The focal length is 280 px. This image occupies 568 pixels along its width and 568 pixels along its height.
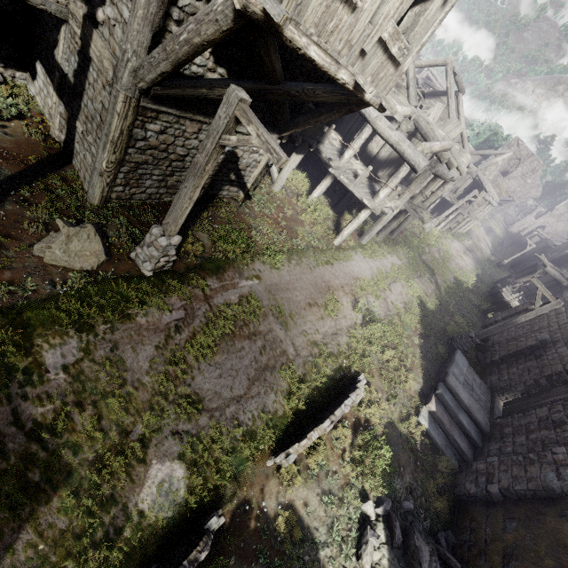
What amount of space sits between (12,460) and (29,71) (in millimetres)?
10308

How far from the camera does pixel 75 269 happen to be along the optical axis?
6.48 metres

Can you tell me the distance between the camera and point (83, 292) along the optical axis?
20.4 ft

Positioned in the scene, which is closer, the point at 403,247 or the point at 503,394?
the point at 503,394

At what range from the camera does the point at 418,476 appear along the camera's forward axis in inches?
340

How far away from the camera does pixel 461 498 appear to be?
28.7 feet

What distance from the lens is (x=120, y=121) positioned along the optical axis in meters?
6.16

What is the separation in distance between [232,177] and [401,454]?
10568 millimetres

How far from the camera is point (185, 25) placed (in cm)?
453

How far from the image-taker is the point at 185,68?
6133 mm

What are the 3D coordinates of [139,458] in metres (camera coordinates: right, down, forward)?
(-2.58, 3.13, 5.09)

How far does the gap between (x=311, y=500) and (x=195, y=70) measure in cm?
1006

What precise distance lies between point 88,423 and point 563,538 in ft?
33.8

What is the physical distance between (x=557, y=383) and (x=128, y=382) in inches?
598

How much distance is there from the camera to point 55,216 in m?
6.91

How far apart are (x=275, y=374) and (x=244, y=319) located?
5.61ft

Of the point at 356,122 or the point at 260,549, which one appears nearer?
the point at 260,549

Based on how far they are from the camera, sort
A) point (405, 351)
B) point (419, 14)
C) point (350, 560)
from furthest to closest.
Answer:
point (405, 351), point (350, 560), point (419, 14)

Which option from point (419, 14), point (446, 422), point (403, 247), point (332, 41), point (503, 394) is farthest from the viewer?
point (403, 247)

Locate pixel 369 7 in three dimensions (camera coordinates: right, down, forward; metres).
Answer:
(1.48, -4.78, 4.91)

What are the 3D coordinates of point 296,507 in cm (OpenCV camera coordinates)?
(28, 494, 629)

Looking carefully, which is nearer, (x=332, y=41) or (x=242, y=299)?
(x=332, y=41)

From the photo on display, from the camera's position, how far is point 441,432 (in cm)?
1016
